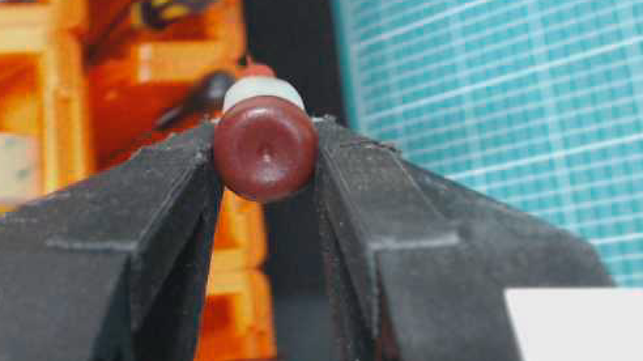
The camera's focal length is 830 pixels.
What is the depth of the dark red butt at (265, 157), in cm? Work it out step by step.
Real size ≈ 1.8 cm
Endpoints: (265, 96), (265, 202)
Apparent size = 202 − 96 = 106 px
Depth = focal length × real size ÷ apparent size = 830 × 1.8 ÷ 106 = 14.1 cm
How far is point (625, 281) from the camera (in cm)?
42.9
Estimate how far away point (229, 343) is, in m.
0.405
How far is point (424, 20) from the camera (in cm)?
52.8
